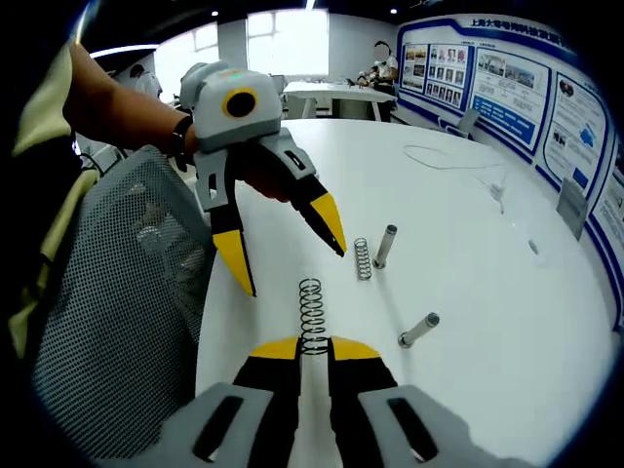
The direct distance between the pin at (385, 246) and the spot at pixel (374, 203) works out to 13.0 cm.
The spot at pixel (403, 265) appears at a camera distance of 23.4 cm.
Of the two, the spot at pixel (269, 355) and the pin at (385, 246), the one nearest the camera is the spot at pixel (269, 355).
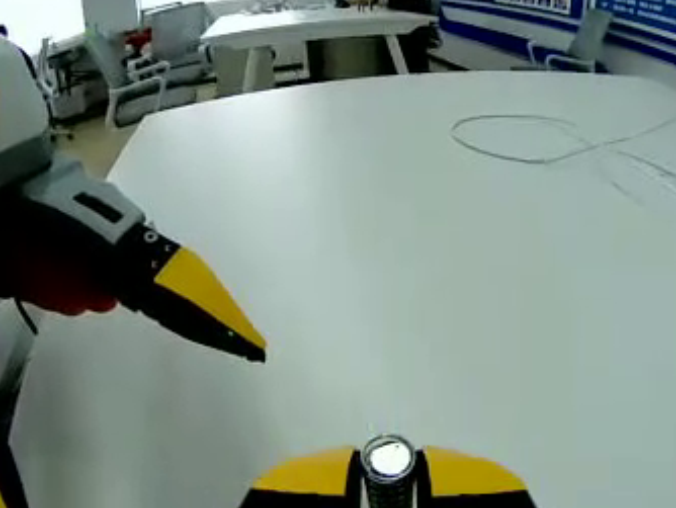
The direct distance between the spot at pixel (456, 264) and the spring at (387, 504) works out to 17.9 cm.
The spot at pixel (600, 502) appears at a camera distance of 13.0 cm.
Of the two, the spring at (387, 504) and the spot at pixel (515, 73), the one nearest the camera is the spring at (387, 504).
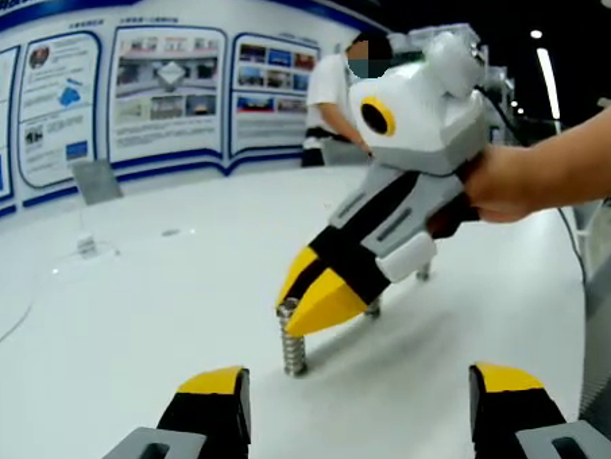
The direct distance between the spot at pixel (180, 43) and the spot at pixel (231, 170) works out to 118.3 cm.
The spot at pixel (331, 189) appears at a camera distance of 83.9 cm.
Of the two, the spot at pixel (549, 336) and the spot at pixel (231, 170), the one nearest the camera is the spot at pixel (549, 336).
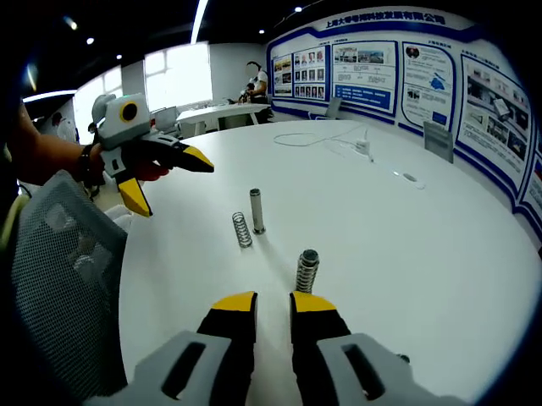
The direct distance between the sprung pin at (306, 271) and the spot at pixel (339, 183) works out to 23.3 cm.
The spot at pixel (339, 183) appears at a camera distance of 31.7 cm.
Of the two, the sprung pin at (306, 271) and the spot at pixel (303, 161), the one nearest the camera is the sprung pin at (306, 271).
